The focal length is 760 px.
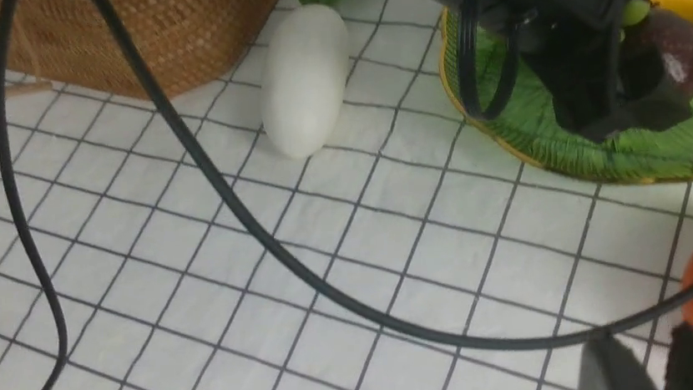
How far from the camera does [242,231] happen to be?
0.52 m

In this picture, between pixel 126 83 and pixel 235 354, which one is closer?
pixel 235 354

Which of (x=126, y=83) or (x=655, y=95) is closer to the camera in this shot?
(x=655, y=95)

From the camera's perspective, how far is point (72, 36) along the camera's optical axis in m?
0.56

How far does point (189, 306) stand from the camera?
498mm

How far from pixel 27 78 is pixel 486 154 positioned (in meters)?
0.41

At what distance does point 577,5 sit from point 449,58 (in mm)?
179

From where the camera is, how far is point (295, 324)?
1.546ft

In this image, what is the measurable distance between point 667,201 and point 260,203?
262 mm

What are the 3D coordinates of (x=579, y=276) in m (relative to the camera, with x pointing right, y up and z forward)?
(0.136, -0.048, 0.441)

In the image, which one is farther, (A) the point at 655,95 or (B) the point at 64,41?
(B) the point at 64,41

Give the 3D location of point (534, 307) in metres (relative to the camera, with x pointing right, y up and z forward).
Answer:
(0.109, -0.066, 0.438)

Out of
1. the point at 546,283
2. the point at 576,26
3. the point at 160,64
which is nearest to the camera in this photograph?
the point at 576,26

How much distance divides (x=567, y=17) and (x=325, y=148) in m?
0.23

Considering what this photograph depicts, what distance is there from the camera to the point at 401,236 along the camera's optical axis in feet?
1.59

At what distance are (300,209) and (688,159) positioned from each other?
24.6 cm

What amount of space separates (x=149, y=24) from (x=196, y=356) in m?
0.23

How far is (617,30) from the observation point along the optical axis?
35.0 centimetres

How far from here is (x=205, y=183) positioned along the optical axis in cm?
55.0

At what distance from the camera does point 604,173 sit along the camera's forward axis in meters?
0.46

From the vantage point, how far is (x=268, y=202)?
1.729 feet

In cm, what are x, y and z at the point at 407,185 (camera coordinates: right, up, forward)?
(4.1, 0.6, 50.6)

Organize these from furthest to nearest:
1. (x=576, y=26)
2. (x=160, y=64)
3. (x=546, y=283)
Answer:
(x=160, y=64) → (x=546, y=283) → (x=576, y=26)
